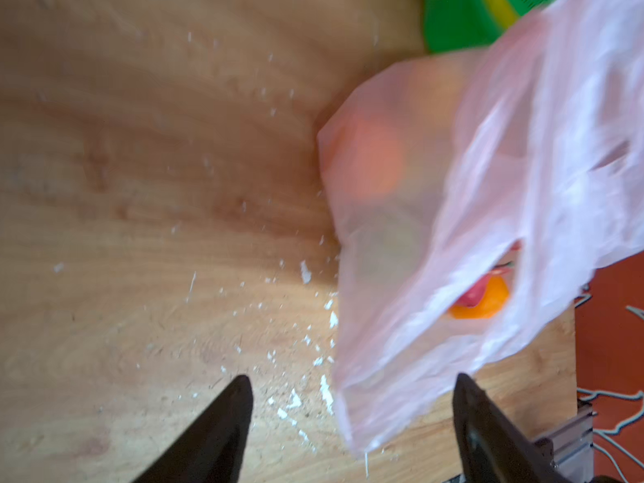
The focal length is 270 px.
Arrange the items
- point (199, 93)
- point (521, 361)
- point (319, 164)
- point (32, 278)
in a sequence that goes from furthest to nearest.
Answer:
1. point (521, 361)
2. point (319, 164)
3. point (199, 93)
4. point (32, 278)

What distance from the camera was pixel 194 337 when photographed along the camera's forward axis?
0.734ft

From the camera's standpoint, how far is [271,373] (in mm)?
249

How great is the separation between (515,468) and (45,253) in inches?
9.93

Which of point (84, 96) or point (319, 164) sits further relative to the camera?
point (319, 164)

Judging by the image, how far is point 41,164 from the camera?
7.46 inches

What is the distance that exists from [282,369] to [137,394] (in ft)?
0.338

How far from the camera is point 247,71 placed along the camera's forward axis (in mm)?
246

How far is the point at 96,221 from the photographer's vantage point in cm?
20.0

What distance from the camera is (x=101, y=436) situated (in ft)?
0.654

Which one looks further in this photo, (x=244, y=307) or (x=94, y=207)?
(x=244, y=307)

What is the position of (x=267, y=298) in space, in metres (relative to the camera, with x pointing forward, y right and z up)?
(0.249, -0.046, -0.046)

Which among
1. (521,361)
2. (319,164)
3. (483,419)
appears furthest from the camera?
(521,361)

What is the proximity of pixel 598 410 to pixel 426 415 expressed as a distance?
21.74 inches

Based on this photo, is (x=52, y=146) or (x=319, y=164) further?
(x=319, y=164)

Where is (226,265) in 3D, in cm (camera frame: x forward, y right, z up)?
(23.5, -7.6, -1.8)

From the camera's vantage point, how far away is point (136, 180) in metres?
0.210

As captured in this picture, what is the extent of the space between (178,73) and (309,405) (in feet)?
0.939

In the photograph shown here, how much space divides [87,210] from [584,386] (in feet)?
2.982

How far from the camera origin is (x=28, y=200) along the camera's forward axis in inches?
7.35

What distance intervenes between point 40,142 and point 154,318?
0.408ft

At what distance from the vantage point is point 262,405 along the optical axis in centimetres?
24.5

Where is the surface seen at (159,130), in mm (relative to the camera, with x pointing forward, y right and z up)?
(217, -119, 78)
